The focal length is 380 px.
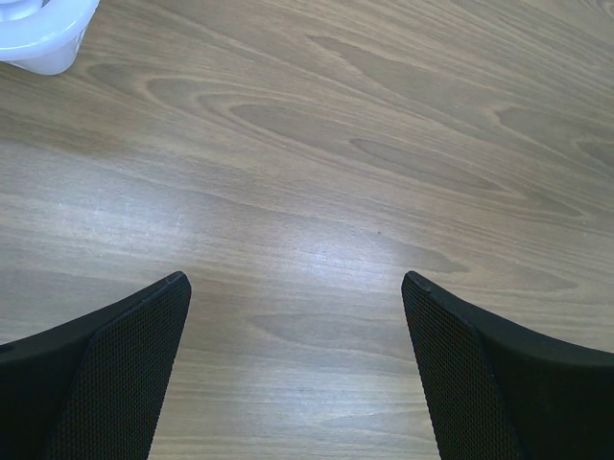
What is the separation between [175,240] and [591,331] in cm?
40.0

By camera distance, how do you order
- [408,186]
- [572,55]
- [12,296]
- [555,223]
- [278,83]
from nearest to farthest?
[12,296]
[278,83]
[408,186]
[555,223]
[572,55]

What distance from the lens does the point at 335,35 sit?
0.984ft

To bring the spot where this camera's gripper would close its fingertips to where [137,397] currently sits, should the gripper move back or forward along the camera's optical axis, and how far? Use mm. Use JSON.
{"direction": "back", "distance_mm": 43}

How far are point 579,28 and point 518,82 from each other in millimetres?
116

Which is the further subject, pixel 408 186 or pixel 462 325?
pixel 408 186

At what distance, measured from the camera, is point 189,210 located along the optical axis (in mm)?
254

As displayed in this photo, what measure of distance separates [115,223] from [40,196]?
45mm

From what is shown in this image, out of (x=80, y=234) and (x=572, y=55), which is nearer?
(x=80, y=234)

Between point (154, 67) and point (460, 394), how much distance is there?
0.26 m

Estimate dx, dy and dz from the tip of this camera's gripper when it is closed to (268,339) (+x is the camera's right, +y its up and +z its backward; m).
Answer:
(-0.023, -0.055, -0.115)

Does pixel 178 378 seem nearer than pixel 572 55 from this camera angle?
Yes

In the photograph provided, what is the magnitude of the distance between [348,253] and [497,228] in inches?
5.93

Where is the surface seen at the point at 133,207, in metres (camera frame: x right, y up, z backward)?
(-0.114, 0.018, -0.243)

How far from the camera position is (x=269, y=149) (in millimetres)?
275

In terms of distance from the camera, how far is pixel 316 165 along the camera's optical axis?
28.6 centimetres

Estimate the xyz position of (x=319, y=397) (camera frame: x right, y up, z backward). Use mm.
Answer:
(8, -119, -274)

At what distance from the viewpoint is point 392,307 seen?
29.9 centimetres

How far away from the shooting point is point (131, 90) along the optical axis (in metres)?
0.25

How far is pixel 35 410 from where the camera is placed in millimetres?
68

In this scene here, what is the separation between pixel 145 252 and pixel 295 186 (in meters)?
0.11

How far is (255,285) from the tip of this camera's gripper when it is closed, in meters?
0.12

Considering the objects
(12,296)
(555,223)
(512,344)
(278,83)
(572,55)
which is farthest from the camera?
(572,55)

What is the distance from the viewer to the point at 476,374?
0.280 ft

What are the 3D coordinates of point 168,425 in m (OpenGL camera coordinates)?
(-0.091, -0.123, -0.240)

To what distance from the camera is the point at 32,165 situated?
0.741 ft

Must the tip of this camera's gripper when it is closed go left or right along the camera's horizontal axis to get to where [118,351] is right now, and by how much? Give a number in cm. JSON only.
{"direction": "left", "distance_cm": 4.3}
